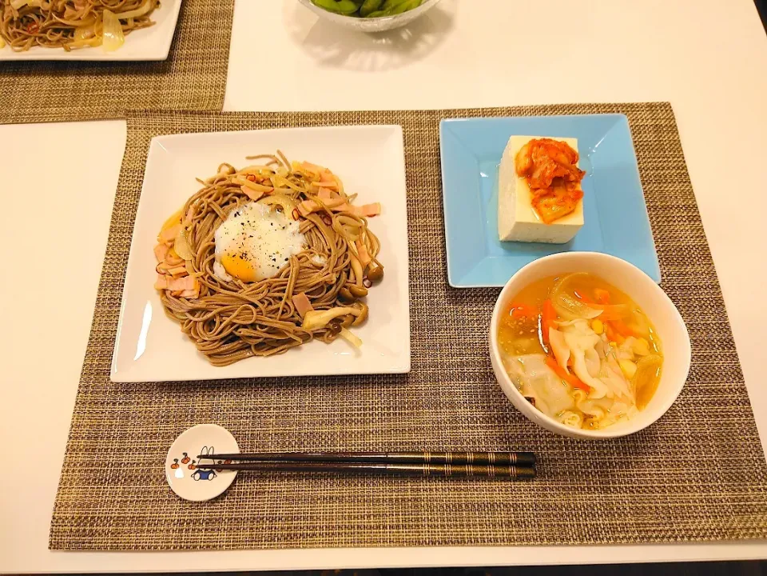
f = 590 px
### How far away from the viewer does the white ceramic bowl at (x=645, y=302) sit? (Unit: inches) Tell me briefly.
About 14.6 inches.

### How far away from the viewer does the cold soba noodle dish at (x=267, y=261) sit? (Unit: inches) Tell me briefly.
About 17.2 inches.

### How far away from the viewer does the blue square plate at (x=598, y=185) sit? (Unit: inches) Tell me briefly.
About 18.4 inches.

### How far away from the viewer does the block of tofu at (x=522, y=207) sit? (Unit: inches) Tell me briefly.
About 16.8 inches.

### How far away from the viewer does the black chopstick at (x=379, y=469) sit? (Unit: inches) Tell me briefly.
About 15.4 inches.

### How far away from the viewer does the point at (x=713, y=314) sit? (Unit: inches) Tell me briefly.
About 17.3 inches.

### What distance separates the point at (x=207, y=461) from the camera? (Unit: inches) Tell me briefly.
Maybe 15.8 inches.

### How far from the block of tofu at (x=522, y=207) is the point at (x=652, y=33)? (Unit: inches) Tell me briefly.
Roughly 10.8 inches.

